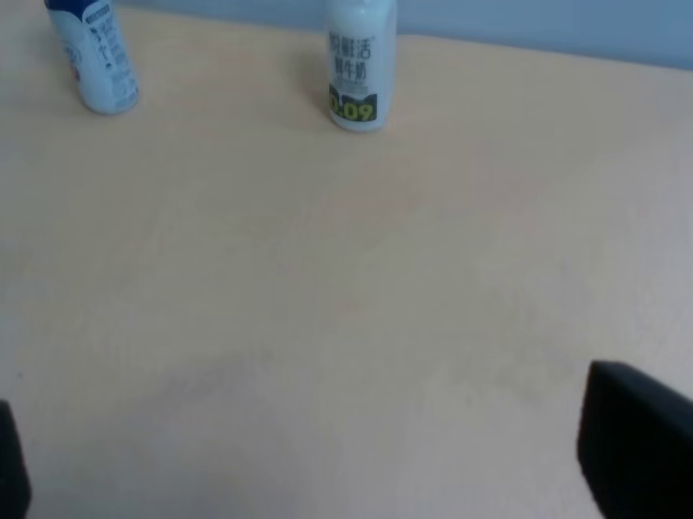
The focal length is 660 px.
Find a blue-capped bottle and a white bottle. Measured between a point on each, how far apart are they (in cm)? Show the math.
Blue-capped bottle: at (95, 53), depth ~ 54.0 cm
White bottle: at (360, 65), depth ~ 51.7 cm
Gap across the image ~ 21.3 cm
Depth gap = 54.0 - 51.7 = 2.3 cm
Straight-line distance = sqrt(gap across the image**2 + depth gap**2) = sqrt(21.3**2 + 2.3**2) = 21.4 cm
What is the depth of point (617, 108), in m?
0.593
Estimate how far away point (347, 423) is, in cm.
41.6
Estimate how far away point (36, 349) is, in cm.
44.9
